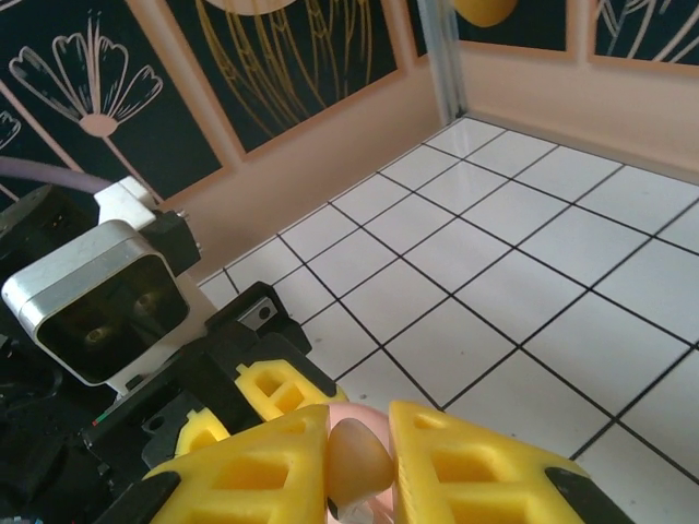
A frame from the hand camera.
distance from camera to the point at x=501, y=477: 64 mm.
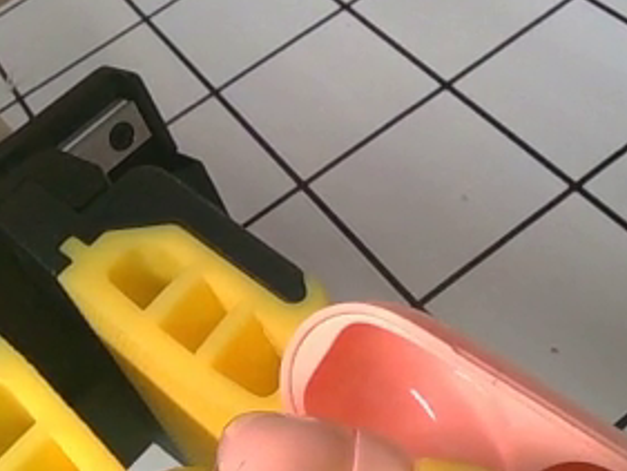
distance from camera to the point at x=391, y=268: 434 mm.
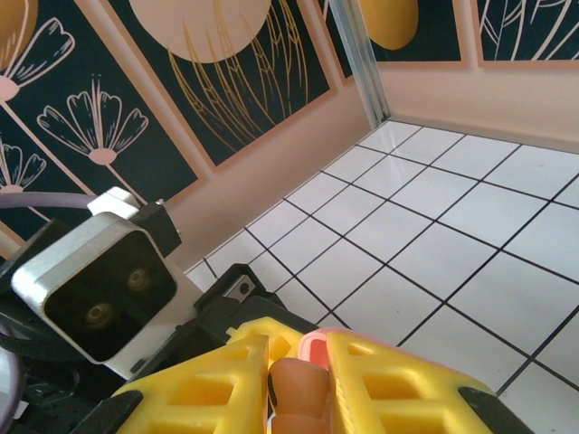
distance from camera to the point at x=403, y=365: 70 mm.
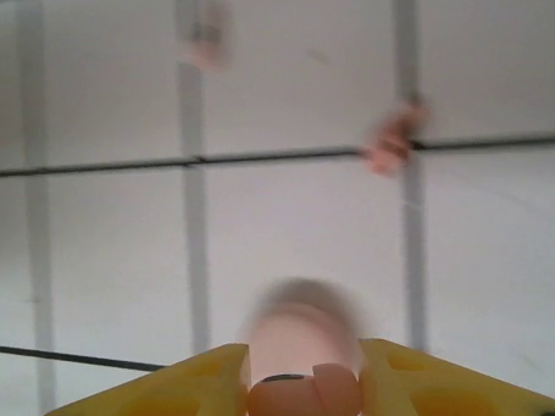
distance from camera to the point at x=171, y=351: 237 mm.
